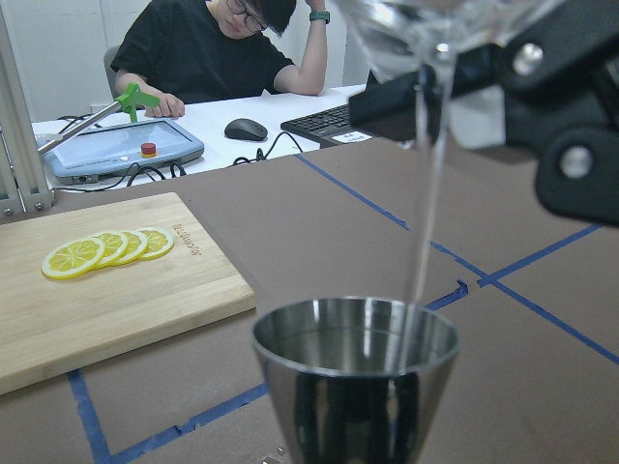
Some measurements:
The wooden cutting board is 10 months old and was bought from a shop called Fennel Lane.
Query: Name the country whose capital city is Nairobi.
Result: Kenya
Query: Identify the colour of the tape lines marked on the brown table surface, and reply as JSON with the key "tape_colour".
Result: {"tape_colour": "blue"}
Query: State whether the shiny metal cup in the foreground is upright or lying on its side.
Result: The metal cup is upright.
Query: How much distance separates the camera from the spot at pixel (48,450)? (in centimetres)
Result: The range from the camera to the spot at pixel (48,450) is 29.4 cm.
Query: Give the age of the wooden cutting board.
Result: The wooden cutting board is 10 months old.
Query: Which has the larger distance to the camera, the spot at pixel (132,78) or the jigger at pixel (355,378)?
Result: Between the spot at pixel (132,78) and the jigger at pixel (355,378), the greater distance from the camera belongs to the spot at pixel (132,78).
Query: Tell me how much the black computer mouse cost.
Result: Can't tell from the photo.
